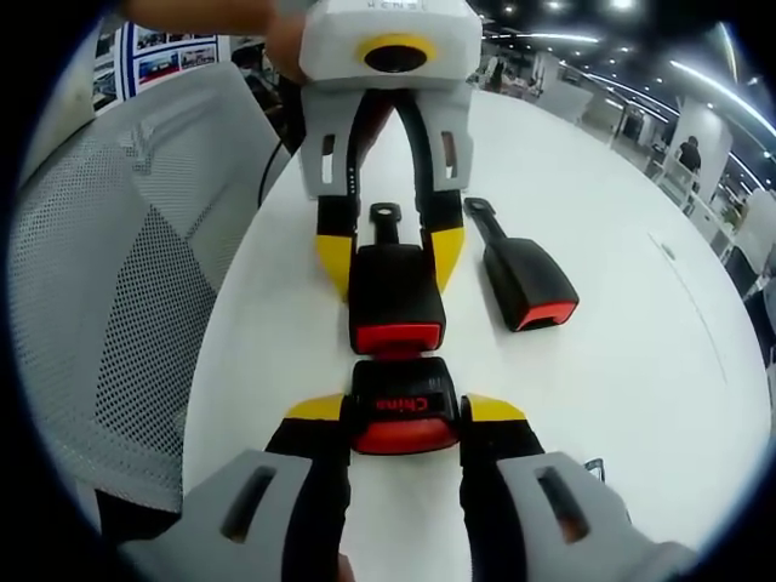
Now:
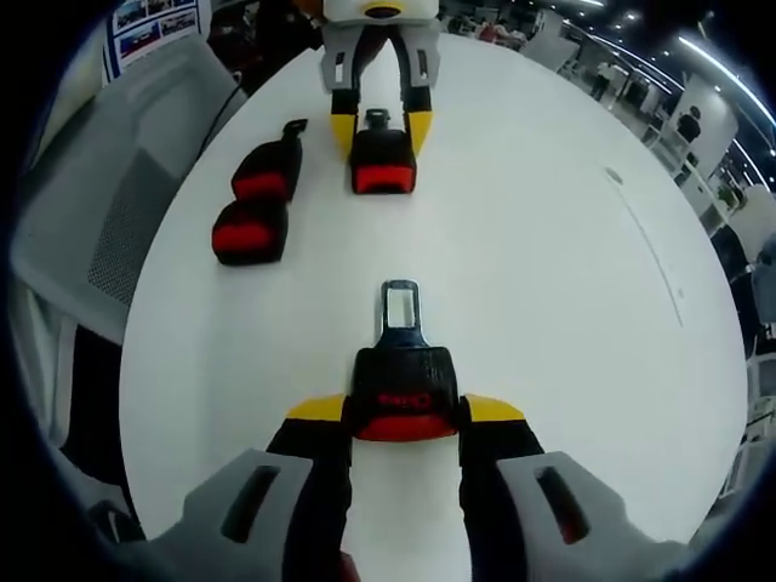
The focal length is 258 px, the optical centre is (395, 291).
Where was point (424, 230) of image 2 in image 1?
[576, 373]
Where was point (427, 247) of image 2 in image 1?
[581, 393]
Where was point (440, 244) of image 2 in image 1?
[590, 386]
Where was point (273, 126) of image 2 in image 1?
hidden
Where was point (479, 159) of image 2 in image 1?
[583, 263]
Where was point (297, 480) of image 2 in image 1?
on the gripper
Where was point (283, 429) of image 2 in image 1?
on the gripper
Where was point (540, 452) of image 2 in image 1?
on the gripper
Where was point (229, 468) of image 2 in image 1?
on the gripper
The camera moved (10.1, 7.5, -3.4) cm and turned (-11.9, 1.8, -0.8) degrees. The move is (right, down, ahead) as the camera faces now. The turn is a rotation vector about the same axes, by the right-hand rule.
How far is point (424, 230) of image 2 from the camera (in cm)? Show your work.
In image 1: (576, 373)
Lens distortion: too large to triangulate
Depth ≈ 19.1 cm
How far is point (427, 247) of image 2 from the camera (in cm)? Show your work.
In image 1: (581, 393)
Lens distortion: too large to triangulate
Depth ≈ 18.4 cm
